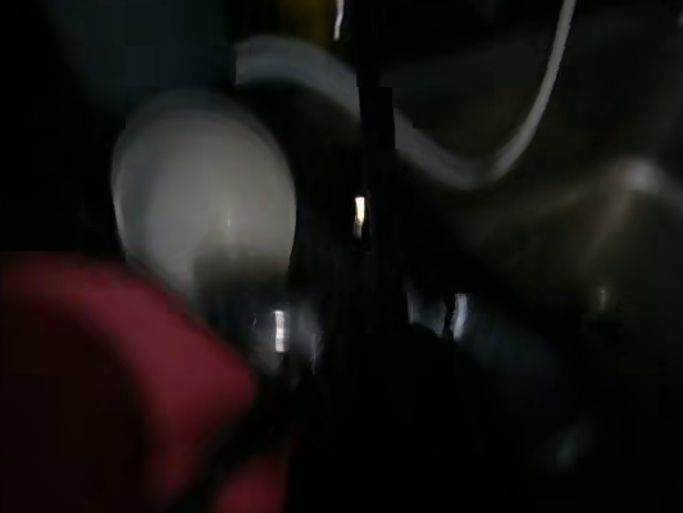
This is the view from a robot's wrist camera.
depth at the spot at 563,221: 22.2in
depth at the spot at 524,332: 7.1in
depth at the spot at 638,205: 22.9in
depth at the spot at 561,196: 22.4in
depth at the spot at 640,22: 19.9in
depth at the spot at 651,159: 23.1in
